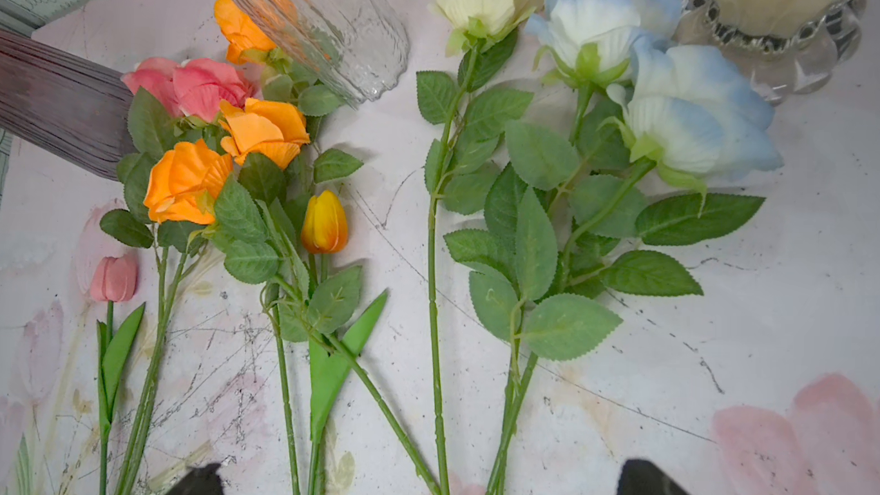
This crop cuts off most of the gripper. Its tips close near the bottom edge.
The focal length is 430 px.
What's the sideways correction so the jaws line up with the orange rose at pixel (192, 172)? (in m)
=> left 0.171 m
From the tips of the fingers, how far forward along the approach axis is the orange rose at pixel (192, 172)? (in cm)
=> approx. 24.8 cm
